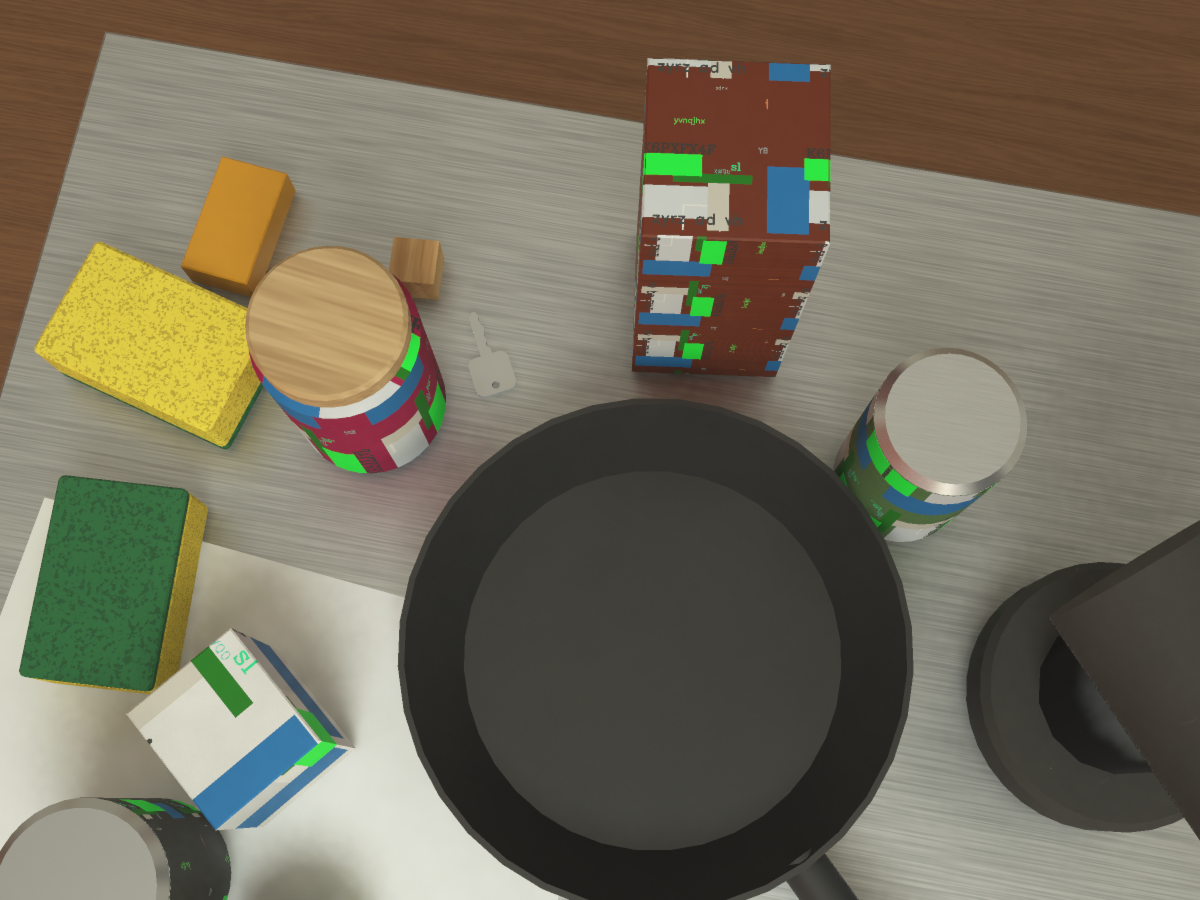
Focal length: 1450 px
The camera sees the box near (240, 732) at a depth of 62 centimeters.
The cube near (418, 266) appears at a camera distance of 74 centimeters.
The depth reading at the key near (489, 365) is 75 centimeters.
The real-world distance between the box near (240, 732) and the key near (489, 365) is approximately 23 centimeters.
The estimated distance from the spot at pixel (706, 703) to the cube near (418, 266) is 26 centimeters.
